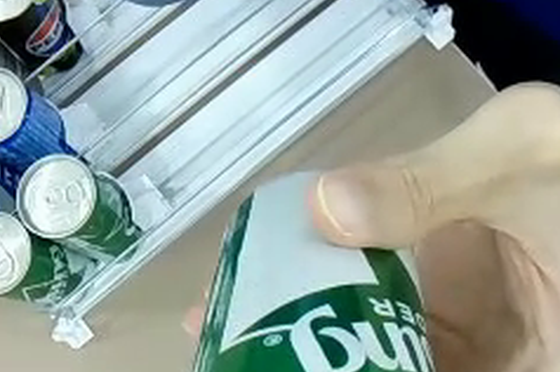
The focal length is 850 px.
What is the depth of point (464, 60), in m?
0.639
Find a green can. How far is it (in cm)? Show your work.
Pixel: (71, 203)
Edges: (63, 242), (98, 173)
Size in pixels = sqrt((98 - 63)^2 + (242 - 173)^2) = 77 px
True size ≈ 4.7 cm
Distance = focal length * true size / size in pixels = 850 * 4.7 / 77 = 51.9 cm
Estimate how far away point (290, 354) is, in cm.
13.4
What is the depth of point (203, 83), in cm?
65.2
